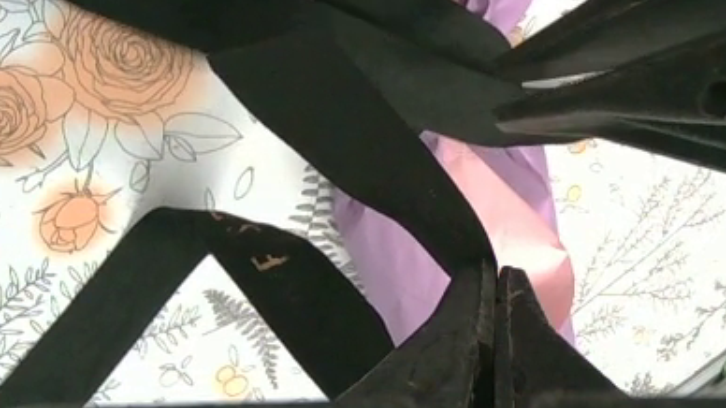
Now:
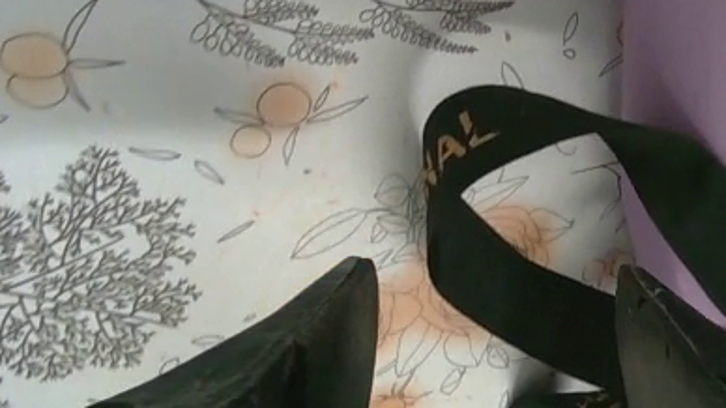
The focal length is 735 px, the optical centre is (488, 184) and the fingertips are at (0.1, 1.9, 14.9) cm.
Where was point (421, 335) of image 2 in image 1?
[85, 124]
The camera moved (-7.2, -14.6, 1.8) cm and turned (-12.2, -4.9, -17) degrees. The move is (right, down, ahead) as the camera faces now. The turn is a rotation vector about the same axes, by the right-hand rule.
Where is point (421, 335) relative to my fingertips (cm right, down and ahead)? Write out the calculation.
Match in image 1: (85, 124)
Lens distortion: small
With the camera's turn undone = (85, 124) rotated by (12.2, 4.9, 17) degrees = (201, -141)
Shift in y = -141 - 335 = -476 px
Pixels from centre = -141 - 184 = -325 px
Depth = (focal length · move down - pixels from centre · move ahead) / shift = (735 · (-14.6) - (-325) · 1.8) / (-476) = (-10731 - (-585)) / (-476) = -10146 / (-476) = 21.3 cm
Right of the camera = (x - centre x) · depth / focal length = (421 - 488) · 21.3 / 735 = -1.9 cm
Down from the camera = (y - centre y) · depth / focal length = (335 - 184) · 21.3 / 735 = 4.4 cm
Offset = (right, down, depth) - fingertips = (-1.9, 4.4, 21.3) - (0.1, 1.9, 14.9) = (-2.0, 2.5, 6.4) cm
Between the fingers? no
